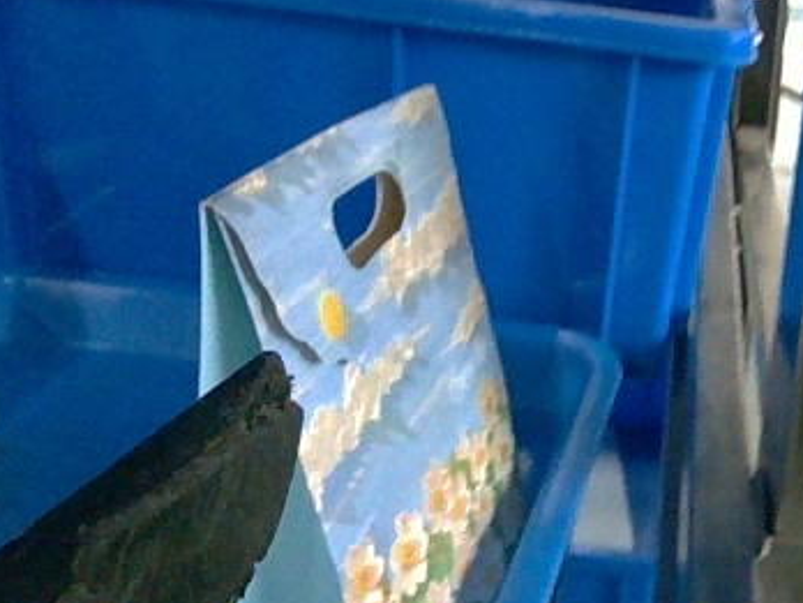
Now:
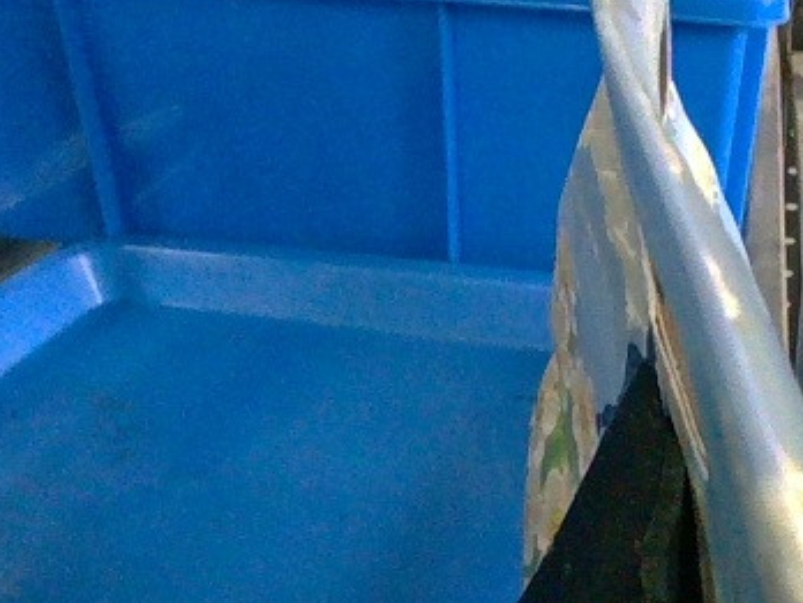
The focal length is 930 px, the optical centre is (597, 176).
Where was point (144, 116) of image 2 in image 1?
[63, 133]
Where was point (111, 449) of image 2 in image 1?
out of view
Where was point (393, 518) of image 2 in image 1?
hidden
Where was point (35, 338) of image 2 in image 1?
out of view
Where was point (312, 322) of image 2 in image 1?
hidden
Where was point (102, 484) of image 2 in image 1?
out of view
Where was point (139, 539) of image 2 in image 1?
hidden
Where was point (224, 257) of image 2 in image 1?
[139, 291]
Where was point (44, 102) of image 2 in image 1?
out of view
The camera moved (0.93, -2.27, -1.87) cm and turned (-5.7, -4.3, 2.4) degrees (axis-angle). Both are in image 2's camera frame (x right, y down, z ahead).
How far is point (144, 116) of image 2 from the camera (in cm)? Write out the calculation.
In image 1: (63, 133)
Lens distortion: small
Without the rotation = (63, 133) rotated by (5.7, 4.3, -2.4) degrees = (145, 63)
Disparity in y = 63 − 116 = -53 px
Pixels from centre = 63 − 176 = -113 px
Depth = (focal length × move down − pixels from centre × move ahead) / disparity = (930 × (-2.27) − (-113) × (-1.87)) / (-53) = (-2111.1 − 211.31) / (-53) = -2322.41 / (-53) = 43.8 cm
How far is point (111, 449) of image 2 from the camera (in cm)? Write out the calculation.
In image 1: out of view, so can't triangulate
Depth by eye ≈ 37.4 cm
